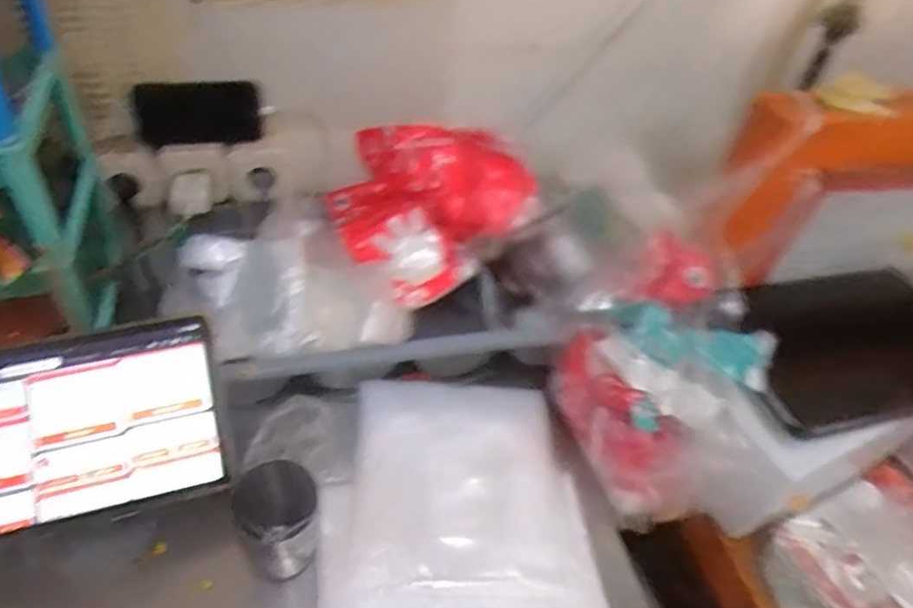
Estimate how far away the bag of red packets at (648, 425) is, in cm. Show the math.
Endpoints: (761, 331), (635, 527)
Physical size ≈ 22.7 cm
Size in pixels = √((761 − 635)² + (527 − 331)²) = 233 px
Focal length ≈ 650 px
Distance from the camera = focal length × physical size ÷ size in pixels = 650 × 22.7 ÷ 233 = 63.3 cm
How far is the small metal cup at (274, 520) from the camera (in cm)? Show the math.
Endpoints: (275, 459), (275, 581)
Physical size ≈ 11.0 cm
Size in pixels = 581 − 459 = 122 px
Distance from the camera = focal length × physical size ÷ size in pixels = 650 × 11.0 ÷ 122 = 58.6 cm
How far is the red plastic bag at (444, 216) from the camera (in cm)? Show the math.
Endpoints: (356, 263), (487, 133)
Physical size ≈ 24.7 cm
Size in pixels = √((487 − 356)² + (263 − 133)²) = 185 px
Distance from the camera = focal length × physical size ÷ size in pixels = 650 × 24.7 ÷ 185 = 86.8 cm
